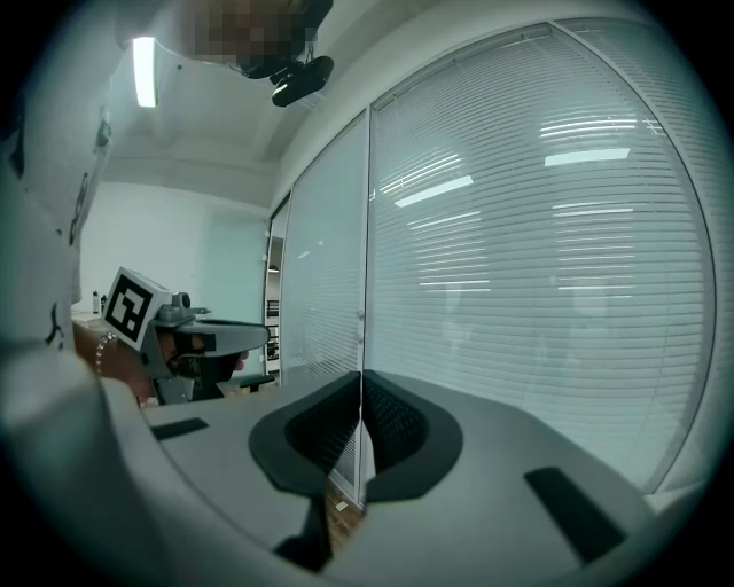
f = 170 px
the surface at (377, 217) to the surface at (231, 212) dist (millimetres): 2259
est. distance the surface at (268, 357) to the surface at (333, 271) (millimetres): 1970
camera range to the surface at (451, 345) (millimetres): 431
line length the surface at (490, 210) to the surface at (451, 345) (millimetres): 369
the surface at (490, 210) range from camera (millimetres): 363
